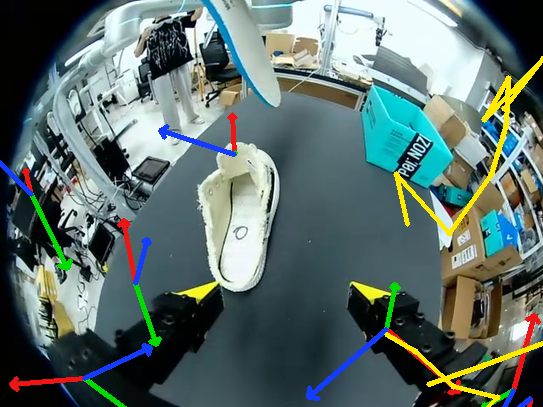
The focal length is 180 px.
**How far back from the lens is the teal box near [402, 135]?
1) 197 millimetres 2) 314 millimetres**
2

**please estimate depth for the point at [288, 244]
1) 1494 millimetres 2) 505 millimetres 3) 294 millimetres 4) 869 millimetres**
3

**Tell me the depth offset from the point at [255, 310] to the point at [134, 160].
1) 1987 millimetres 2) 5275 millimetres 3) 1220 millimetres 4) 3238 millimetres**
3

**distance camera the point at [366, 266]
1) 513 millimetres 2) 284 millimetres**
2

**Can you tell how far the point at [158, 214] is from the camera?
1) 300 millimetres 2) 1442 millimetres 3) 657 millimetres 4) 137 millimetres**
1

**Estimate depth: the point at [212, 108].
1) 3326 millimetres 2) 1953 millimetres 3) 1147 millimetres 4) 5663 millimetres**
2

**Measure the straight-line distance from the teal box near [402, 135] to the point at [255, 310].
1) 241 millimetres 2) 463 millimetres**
2

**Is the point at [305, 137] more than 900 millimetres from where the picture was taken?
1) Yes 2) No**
2

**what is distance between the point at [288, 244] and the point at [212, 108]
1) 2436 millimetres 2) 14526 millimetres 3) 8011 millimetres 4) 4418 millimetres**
1

